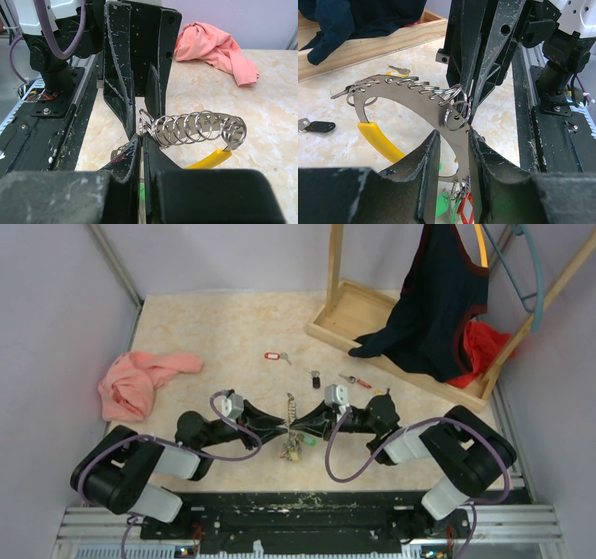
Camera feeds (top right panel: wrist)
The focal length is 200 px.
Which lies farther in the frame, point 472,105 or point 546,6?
point 546,6

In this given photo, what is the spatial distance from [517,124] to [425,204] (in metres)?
0.36

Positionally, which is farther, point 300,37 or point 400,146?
point 300,37

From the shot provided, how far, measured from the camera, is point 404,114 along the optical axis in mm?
363

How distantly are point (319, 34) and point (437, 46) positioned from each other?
29.7 cm

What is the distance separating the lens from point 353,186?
0.03 meters

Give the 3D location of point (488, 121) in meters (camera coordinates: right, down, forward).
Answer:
(0.079, 0.017, 0.379)

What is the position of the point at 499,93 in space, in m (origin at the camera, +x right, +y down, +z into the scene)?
(0.121, -0.042, 0.448)

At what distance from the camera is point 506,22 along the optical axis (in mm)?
149

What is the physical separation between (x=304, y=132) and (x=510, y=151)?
1.082 feet

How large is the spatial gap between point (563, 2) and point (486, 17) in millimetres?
197

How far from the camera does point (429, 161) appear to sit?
0.09m

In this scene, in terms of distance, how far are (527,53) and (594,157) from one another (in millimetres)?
399

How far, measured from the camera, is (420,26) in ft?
1.76

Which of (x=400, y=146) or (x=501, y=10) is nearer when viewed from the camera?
(x=501, y=10)

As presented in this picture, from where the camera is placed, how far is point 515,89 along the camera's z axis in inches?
19.61

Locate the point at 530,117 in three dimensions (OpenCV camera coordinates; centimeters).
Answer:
(18.5, 1.1, 42.9)

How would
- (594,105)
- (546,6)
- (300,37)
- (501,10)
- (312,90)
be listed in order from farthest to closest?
(300,37)
(594,105)
(312,90)
(546,6)
(501,10)

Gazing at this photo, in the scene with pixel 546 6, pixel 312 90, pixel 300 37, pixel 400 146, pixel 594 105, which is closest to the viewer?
pixel 546 6

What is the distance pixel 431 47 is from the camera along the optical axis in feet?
1.86

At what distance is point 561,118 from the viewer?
40.4 cm

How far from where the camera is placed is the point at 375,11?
46.6 centimetres

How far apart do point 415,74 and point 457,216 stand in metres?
0.31
